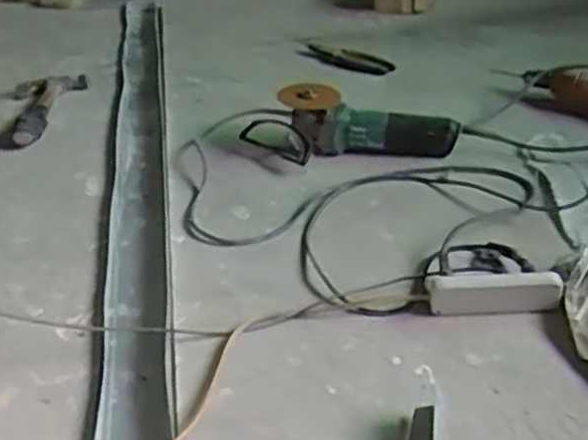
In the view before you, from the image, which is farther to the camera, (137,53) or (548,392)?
(137,53)

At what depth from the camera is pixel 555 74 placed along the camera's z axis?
138.6 centimetres

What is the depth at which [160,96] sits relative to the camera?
1507 mm

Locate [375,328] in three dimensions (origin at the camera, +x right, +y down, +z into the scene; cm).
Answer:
(9.3, 12.3, 89.6)

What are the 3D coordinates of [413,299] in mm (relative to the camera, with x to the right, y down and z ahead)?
(139, 93, 919)

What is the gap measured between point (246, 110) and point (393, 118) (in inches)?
10.73

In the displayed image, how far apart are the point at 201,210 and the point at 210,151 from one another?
176 mm

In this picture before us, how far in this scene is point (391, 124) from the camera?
4.128 feet

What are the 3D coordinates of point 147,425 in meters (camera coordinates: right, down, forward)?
(-0.149, 0.208, 0.793)

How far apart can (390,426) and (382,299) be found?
0.628 feet

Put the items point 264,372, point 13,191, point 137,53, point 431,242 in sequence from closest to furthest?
point 264,372 < point 431,242 < point 13,191 < point 137,53

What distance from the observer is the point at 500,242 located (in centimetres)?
103.1

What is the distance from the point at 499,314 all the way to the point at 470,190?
0.903 ft

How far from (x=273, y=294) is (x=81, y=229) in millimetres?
319

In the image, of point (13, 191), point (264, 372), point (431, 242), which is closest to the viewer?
point (264, 372)

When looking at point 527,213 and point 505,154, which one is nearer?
point 527,213

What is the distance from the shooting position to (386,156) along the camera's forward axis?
1252 millimetres

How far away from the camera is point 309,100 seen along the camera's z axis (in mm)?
1240

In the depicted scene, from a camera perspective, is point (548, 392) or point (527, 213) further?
point (527, 213)

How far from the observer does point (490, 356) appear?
83.1 cm

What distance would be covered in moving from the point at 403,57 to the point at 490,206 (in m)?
0.629

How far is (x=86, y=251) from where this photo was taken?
41.91 inches

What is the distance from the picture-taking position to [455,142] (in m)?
1.251
